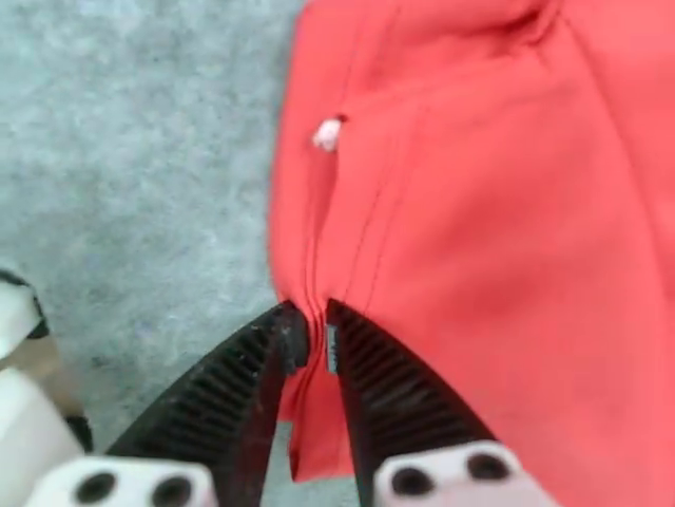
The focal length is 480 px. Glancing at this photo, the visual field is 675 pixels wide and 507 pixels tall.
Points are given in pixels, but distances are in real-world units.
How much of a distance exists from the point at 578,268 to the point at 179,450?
98 mm

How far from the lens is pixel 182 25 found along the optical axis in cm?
9.1

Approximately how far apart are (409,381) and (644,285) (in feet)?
0.22

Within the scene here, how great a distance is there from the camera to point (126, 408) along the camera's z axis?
0.429 feet

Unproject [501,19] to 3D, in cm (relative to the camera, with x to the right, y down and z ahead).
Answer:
(3.3, -4.4, 9.2)

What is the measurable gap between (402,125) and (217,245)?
0.163 ft

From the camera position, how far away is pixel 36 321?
0.12 metres

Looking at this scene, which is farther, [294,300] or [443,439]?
[294,300]

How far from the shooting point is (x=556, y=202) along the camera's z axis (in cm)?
11.1

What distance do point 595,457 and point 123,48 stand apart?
0.16m

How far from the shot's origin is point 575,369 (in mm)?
129

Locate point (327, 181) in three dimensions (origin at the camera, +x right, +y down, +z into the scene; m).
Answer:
(-0.001, -0.015, 0.105)

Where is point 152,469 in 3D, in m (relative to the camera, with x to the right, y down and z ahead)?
(-0.027, 0.034, 0.074)

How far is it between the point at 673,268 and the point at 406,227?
6.9 cm

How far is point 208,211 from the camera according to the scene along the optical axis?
0.11 metres

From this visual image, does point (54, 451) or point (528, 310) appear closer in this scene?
point (54, 451)

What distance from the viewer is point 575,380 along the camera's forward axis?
13.0cm

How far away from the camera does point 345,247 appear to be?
0.365 ft

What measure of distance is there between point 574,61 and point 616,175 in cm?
2.8

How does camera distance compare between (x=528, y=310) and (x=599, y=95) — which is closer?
(x=599, y=95)

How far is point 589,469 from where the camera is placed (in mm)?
141
